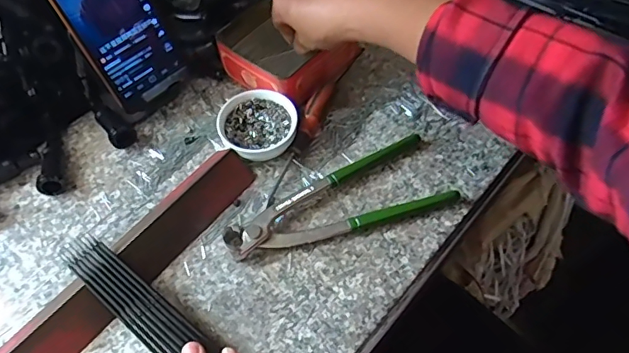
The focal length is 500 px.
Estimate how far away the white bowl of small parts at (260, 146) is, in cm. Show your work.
Edge pixels: (215, 121), (298, 121)
Real size across the line of sight ~ 7.7 cm
Apparent size = 298 - 215 = 83 px
Distance from the camera = focal length * real size / apparent size = 500 * 7.7 / 83 = 46.4 cm
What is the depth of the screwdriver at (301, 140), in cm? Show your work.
Edge pixels: (324, 86), (273, 203)
Real size across the line of sight ~ 11.8 cm
Apparent size = sqrt((324 - 273)**2 + (203 - 86)**2) = 128 px
Distance from the camera = focal length * real size / apparent size = 500 * 11.8 / 128 = 46.1 cm
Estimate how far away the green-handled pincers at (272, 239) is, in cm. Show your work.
Edge pixels: (222, 235), (420, 140)
Real size across the line of sight ~ 18.8 cm
Apparent size = sqrt((420 - 222)**2 + (235 - 140)**2) = 220 px
Distance from the camera = focal length * real size / apparent size = 500 * 18.8 / 220 = 42.7 cm
